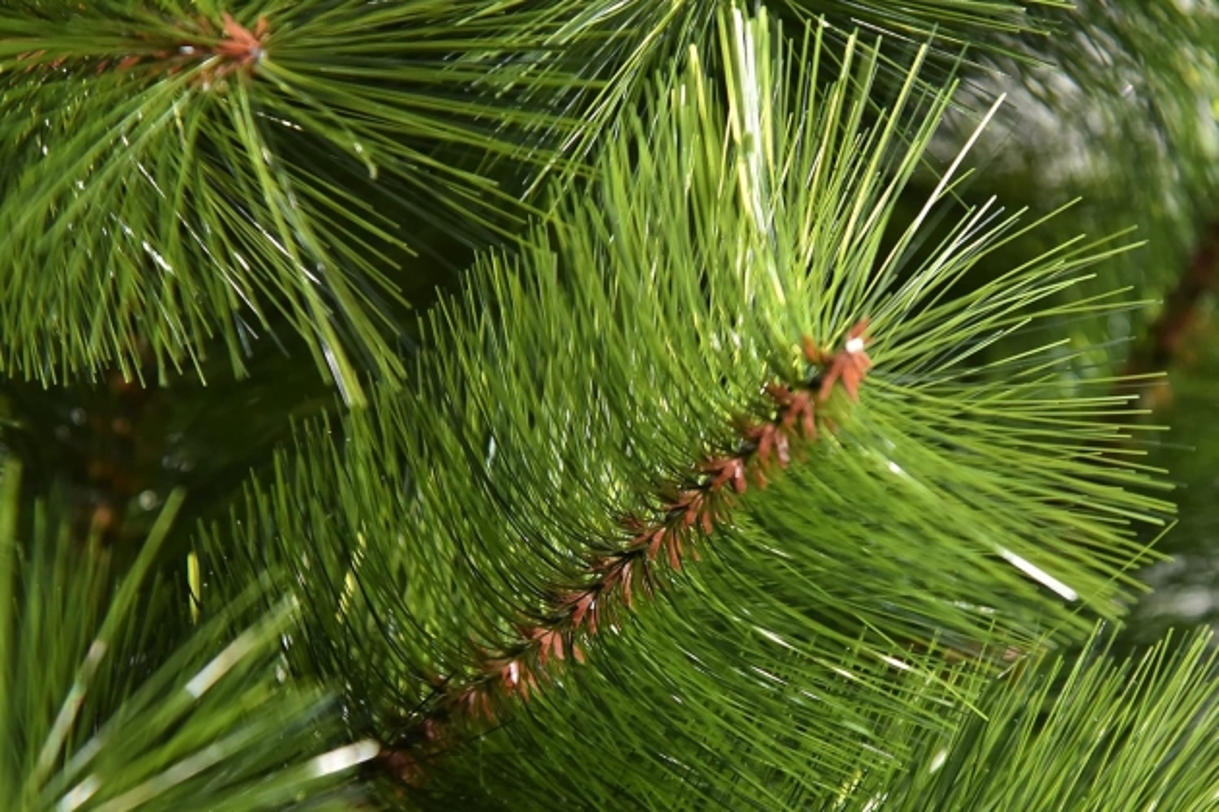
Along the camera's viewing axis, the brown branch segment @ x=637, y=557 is 20.9 inches out.
